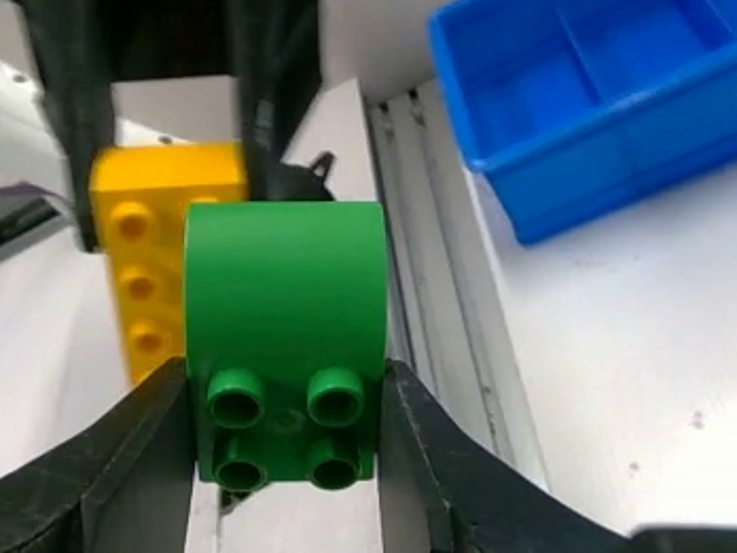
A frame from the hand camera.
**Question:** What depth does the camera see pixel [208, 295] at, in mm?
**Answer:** 127 mm

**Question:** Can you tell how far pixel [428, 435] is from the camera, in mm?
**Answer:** 105 mm

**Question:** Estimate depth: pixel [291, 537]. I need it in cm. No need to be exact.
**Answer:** 51 cm

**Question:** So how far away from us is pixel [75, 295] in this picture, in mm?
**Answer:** 796 mm

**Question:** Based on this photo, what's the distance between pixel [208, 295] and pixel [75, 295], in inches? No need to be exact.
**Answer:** 28 in

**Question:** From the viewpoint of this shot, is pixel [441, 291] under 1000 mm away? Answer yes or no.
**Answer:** yes

